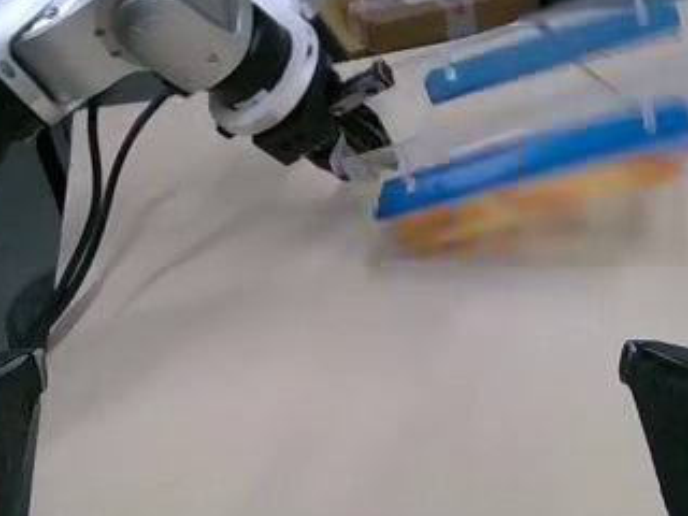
<question>hey which is further back, point 452,89 or point 72,345</question>
<answer>point 452,89</answer>
<question>Calculate the distance from point 241,355 to point 99,235.</question>
<answer>roughly 5.6 in</answer>
<question>What's the range from the camera to point 99,235?</question>
<answer>roughly 19.5 in</answer>
<question>What depth would a depth sensor at the camera report for point 241,355?</question>
<answer>roughly 16.0 in</answer>
<question>how far away is point 95,327 from the camera in this shot</question>
<answer>roughly 17.2 in</answer>
<question>So how far away from us is point 405,261 in this picture?</question>
<answer>roughly 17.9 in</answer>
